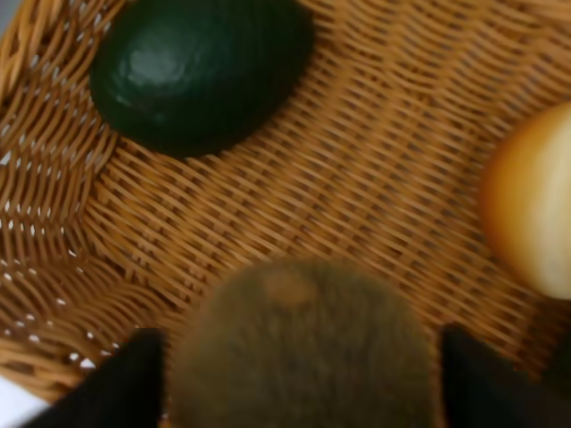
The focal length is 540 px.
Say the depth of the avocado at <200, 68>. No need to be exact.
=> The avocado at <200, 68> sits about 18 centimeters away.
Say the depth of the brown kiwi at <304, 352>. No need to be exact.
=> The brown kiwi at <304, 352> sits about 10 centimeters away.
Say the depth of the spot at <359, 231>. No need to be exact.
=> The spot at <359, 231> sits about 21 centimeters away.
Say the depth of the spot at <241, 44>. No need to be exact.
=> The spot at <241, 44> sits about 18 centimeters away.
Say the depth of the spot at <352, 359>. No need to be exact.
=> The spot at <352, 359> sits about 10 centimeters away.
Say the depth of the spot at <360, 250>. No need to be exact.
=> The spot at <360, 250> sits about 21 centimeters away.
